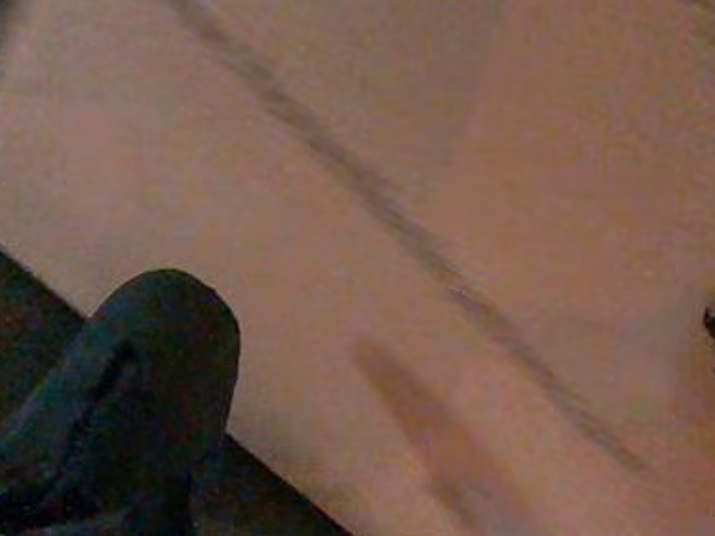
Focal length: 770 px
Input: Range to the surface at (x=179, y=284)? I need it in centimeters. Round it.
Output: Roughly 9 cm from the viewpoint.
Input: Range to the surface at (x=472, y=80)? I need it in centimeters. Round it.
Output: Roughly 10 cm from the viewpoint.
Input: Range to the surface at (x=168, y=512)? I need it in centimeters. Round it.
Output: Roughly 8 cm from the viewpoint.
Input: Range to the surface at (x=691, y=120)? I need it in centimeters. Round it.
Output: Roughly 9 cm from the viewpoint.
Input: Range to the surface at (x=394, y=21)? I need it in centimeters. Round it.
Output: Roughly 10 cm from the viewpoint.
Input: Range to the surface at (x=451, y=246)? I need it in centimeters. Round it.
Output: Roughly 12 cm from the viewpoint.
